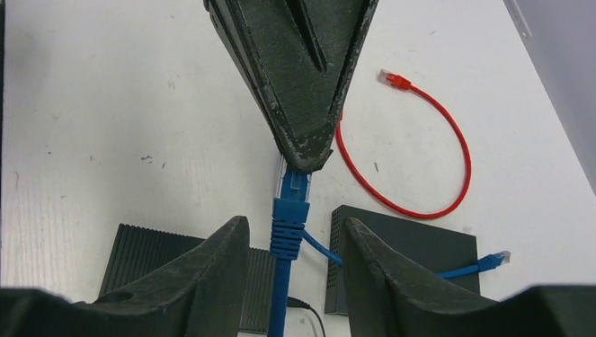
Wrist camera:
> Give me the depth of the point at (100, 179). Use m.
0.330 m
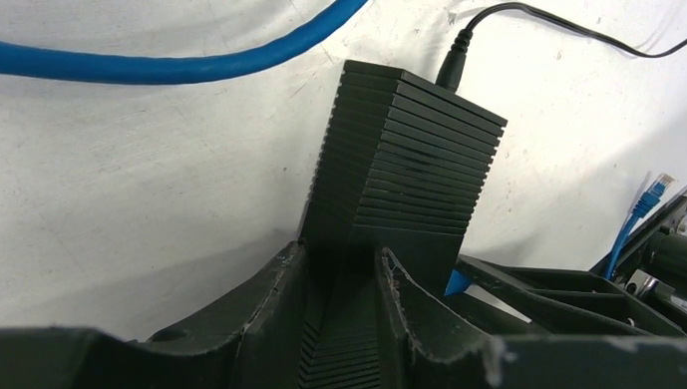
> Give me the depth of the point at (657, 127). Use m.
0.361 m
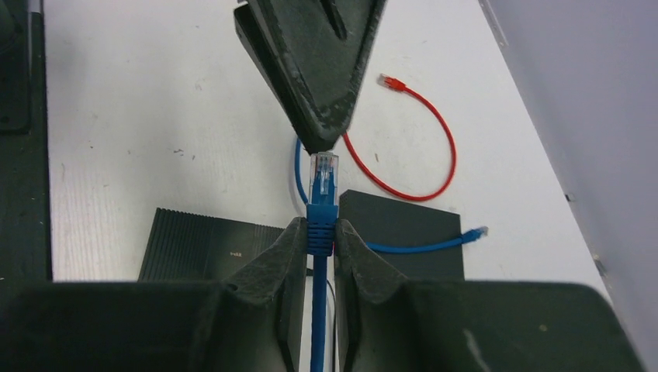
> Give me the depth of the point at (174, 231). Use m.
0.297 m
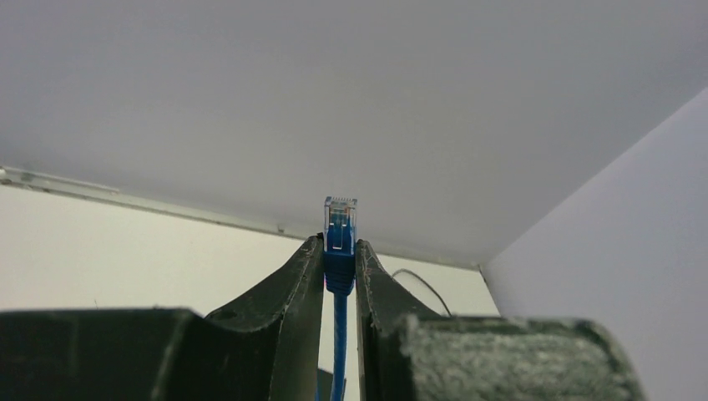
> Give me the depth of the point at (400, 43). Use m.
0.550 m
